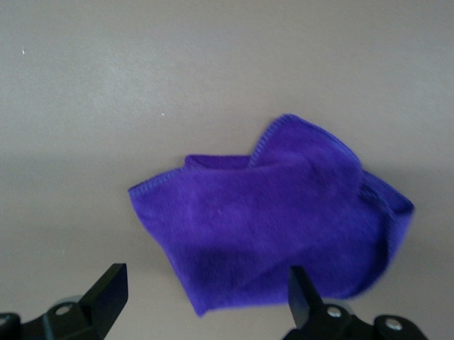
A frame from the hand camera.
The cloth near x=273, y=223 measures 17 centimetres across.
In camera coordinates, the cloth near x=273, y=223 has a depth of 19 centimetres.
